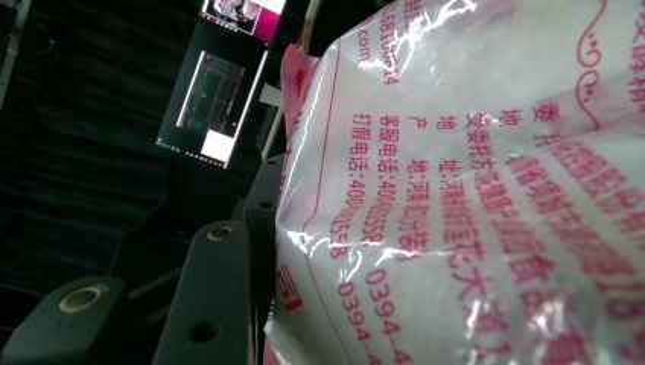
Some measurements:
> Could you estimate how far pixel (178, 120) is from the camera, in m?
1.44 m
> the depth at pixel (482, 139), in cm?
8 cm
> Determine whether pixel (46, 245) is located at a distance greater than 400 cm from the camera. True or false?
False
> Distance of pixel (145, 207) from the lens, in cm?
185 cm
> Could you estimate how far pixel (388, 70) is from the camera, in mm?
92 mm
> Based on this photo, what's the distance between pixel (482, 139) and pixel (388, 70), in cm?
3 cm
